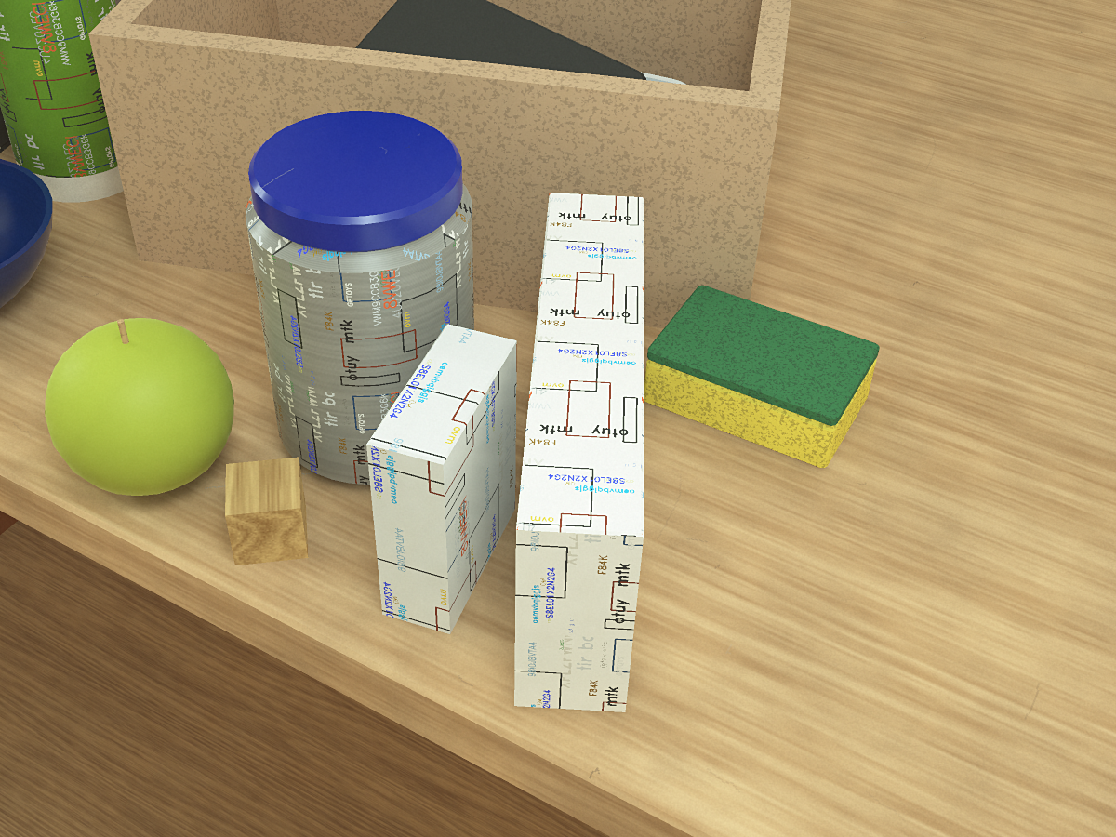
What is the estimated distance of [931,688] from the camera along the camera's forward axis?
0.48m

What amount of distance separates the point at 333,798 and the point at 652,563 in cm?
69.7

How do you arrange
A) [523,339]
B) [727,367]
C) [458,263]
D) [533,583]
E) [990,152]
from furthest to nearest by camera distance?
[990,152]
[523,339]
[727,367]
[458,263]
[533,583]

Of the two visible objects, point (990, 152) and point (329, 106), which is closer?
point (329, 106)

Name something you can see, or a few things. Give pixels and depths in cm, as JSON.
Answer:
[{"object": "sponge", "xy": [760, 374], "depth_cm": 55.9}, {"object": "block", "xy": [266, 511], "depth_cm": 49.7}]

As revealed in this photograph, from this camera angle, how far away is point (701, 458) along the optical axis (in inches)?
22.26

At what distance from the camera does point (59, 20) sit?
63.3cm

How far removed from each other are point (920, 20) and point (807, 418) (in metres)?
0.45

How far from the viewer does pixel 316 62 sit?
0.57 metres

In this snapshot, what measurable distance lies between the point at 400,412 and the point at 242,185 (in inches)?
8.69

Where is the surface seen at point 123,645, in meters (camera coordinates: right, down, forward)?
(-0.404, 0.211, 1.237)

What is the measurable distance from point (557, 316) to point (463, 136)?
0.13 metres

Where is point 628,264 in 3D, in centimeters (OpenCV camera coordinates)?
(2.7, -5.9, 51.1)

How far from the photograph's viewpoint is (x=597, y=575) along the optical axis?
1.375 feet

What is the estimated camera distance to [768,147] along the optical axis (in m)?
0.56

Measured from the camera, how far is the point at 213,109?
0.59m

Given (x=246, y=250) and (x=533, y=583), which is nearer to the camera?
(x=533, y=583)

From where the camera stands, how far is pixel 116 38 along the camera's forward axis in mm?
578
